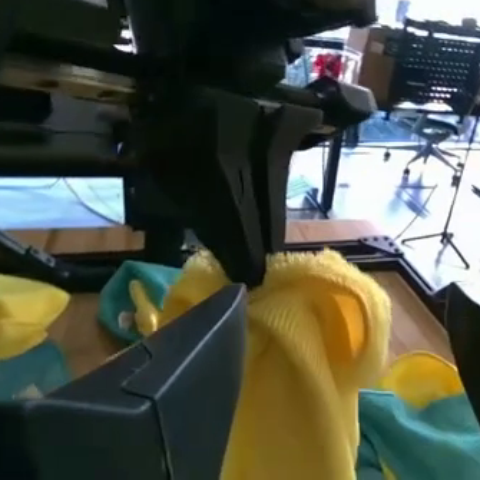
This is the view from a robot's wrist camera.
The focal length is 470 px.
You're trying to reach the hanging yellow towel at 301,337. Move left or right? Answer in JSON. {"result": "left"}
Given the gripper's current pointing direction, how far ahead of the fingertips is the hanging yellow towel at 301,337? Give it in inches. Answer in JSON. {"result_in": 1.9}
